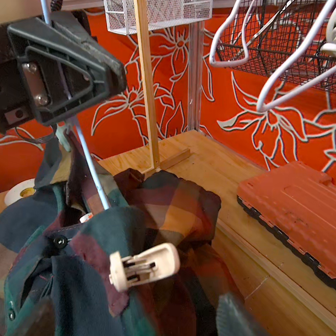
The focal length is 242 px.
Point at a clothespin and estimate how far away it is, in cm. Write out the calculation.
Location: (145, 266)
Edge pixels: (110, 273), (180, 260)
Apparent size = sqrt((180 - 110)**2 + (273 - 260)**2) = 71 px
Physical size ~ 3.7 cm
Depth = focal length * physical size / apparent size = 242 * 3.7 / 71 = 12.6 cm
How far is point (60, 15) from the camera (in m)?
0.165
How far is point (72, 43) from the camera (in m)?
0.147
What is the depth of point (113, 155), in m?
0.879
